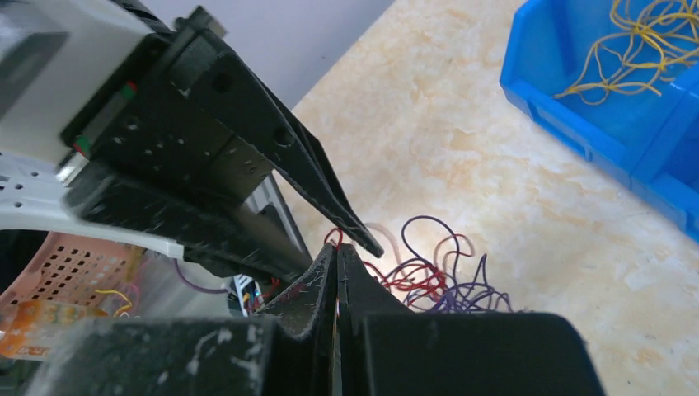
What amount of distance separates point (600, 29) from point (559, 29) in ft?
0.173

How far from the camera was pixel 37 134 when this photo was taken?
117 mm

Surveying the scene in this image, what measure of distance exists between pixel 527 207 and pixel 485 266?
0.230 feet

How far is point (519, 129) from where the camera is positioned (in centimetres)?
38.3

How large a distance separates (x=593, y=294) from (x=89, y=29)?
35.5 cm

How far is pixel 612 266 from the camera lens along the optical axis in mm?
287

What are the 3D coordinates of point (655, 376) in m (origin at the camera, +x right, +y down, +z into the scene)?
(0.215, 0.123, 0.248)

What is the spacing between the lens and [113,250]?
71.6 cm

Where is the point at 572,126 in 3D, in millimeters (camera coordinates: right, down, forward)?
(187, -62, 297)

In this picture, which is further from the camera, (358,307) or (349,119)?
(349,119)

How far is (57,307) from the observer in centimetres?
65.4

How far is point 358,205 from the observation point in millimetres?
474

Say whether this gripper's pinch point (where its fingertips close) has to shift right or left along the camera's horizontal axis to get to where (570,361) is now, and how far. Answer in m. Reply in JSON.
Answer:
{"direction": "right", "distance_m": 0.023}

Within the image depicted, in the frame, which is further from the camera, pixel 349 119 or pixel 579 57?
pixel 349 119

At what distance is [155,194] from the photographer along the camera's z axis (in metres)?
0.131

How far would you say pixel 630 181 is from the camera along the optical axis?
0.266m

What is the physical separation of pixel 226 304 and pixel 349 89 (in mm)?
393

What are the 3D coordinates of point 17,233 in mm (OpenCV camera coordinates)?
(-694, 70, 736)

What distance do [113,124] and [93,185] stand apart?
0.071ft

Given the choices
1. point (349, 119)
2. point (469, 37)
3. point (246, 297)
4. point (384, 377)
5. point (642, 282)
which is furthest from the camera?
point (349, 119)

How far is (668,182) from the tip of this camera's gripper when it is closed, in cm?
24.4

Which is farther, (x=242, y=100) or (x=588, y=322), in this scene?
(x=588, y=322)

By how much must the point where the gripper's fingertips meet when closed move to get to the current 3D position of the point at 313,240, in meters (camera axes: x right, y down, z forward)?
(-0.046, 0.035, 0.348)

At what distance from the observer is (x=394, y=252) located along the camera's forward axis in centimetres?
41.2

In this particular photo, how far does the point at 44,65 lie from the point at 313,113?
0.529 metres

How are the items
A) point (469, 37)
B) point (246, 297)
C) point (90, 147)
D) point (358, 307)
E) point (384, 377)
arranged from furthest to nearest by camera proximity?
point (246, 297)
point (469, 37)
point (90, 147)
point (358, 307)
point (384, 377)

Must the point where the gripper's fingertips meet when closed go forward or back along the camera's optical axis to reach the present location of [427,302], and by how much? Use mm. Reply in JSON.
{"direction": "forward", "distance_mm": 217}
